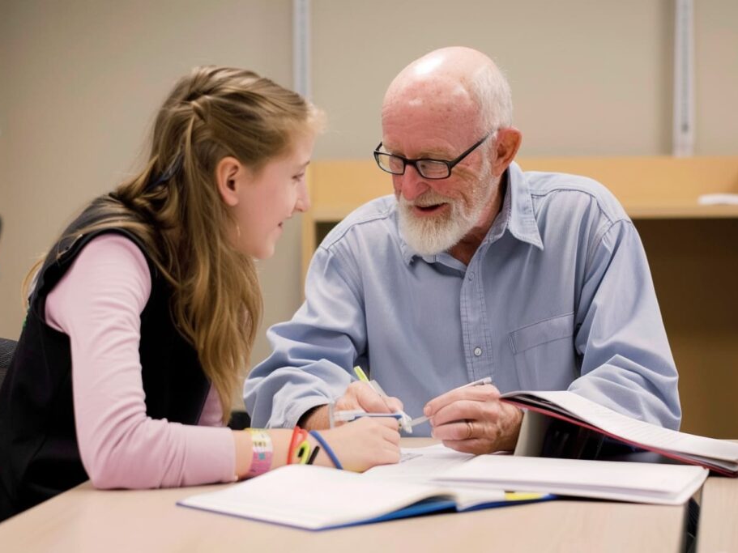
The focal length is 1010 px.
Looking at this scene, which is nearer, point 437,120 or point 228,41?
point 437,120

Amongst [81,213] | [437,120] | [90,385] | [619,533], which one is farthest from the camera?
[437,120]

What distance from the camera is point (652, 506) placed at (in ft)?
3.47

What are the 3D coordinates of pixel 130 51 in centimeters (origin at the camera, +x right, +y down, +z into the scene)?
(-88, -83, 371)

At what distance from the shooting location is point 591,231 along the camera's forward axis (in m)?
1.76

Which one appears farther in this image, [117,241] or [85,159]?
[85,159]

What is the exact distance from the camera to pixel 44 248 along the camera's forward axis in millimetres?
3770

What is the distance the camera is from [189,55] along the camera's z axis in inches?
145

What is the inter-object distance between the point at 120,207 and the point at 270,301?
7.54 feet

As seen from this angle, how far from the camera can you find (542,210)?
1814mm

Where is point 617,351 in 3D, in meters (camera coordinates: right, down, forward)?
(0.39, 0.12, 1.58)

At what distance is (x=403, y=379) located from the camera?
1.81 meters

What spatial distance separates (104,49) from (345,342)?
2.36 m

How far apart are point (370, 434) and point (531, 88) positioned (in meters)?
2.44

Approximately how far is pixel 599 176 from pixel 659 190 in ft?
0.65

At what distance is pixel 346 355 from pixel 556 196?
0.48 meters

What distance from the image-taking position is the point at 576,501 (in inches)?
42.7

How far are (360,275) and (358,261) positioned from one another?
0.03 meters

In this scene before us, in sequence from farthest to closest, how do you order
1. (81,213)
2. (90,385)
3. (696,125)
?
(696,125) → (81,213) → (90,385)

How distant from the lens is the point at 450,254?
6.01 ft

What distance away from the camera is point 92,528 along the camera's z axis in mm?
973

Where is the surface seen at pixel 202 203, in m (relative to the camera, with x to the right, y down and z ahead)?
(-0.23, -0.10, 1.40)

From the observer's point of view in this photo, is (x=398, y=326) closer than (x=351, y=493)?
No
